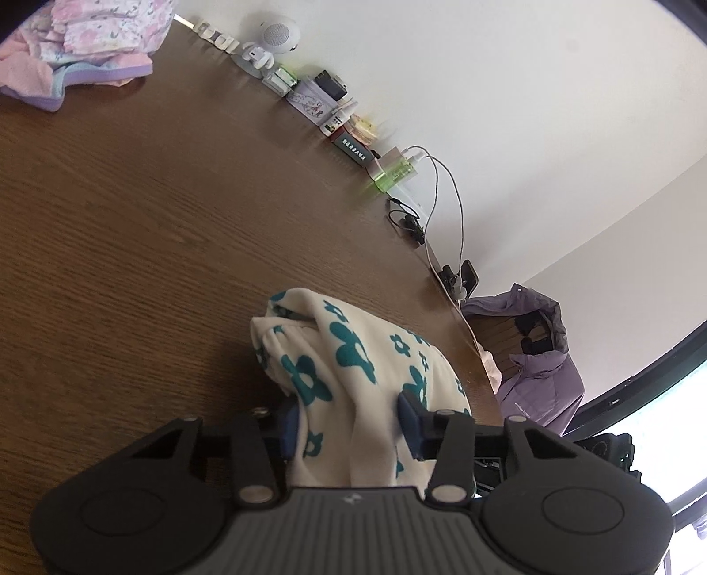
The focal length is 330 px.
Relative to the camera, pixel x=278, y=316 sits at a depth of 0.152 m.
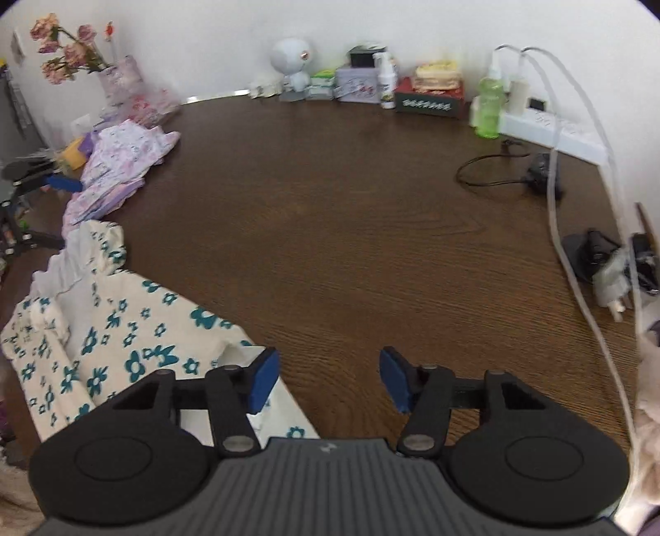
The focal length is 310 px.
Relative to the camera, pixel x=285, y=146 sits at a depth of 0.404 m.
